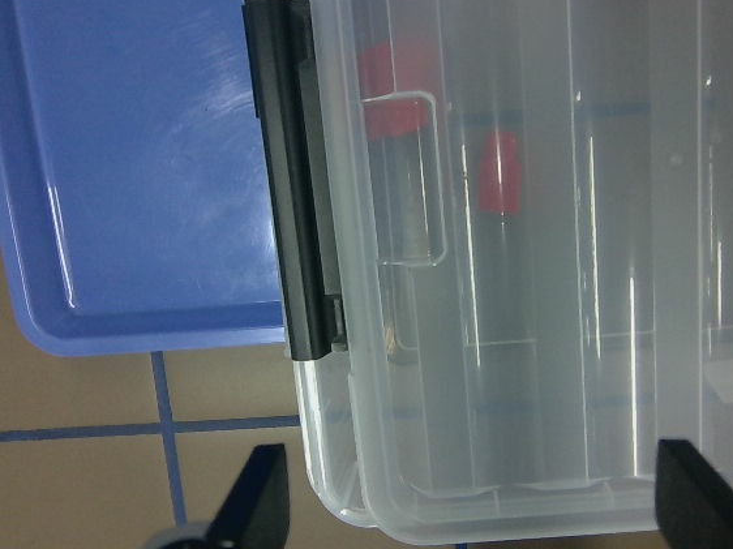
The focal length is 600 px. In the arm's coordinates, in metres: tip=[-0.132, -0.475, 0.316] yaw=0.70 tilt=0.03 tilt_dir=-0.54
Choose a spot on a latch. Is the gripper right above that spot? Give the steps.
Latch: pixel (294, 171)
Where the gripper would land: (435, 253)
Gap right in the image ~ -0.070 m
Gap up in the image ~ 0.072 m
Image right, in the arm's axes = (cos(yaw), sin(yaw)) = (cos(0.70), sin(0.70)) = (0.765, 0.644)
Image up, in the arm's axes = (-sin(yaw), cos(yaw)) = (-0.644, 0.765)
Move = gap right * image right + gap up * image up = -0.070 * (0.765, 0.644) + 0.072 * (-0.644, 0.765) = (-0.100, 0.010) m
Target = tip + move = (-0.132, -0.475) + (-0.100, 0.010) = (-0.232, -0.465) m
Length of the move = sqrt((-0.100)**2 + 0.010**2) = 0.100 m
Lined up (within 0.02 m)? 0.100 >= 0.02, so no
